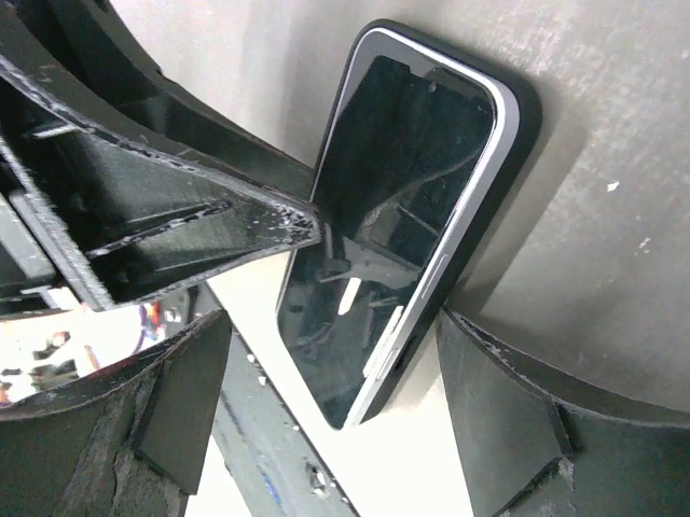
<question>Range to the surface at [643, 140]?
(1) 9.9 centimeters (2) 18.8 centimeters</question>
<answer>(1)</answer>
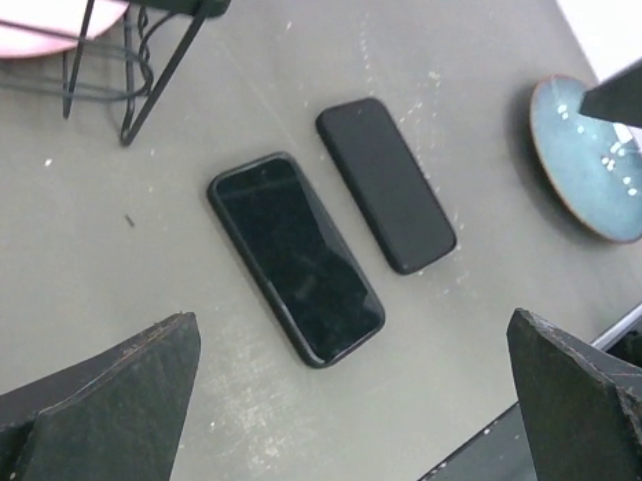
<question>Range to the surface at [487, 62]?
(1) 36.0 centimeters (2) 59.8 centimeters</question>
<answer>(2)</answer>
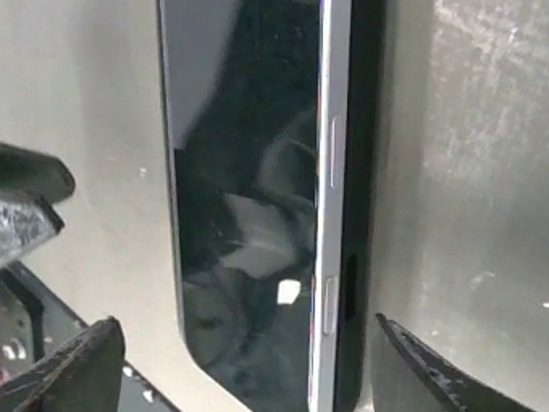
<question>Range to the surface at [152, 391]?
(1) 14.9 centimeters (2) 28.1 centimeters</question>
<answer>(2)</answer>
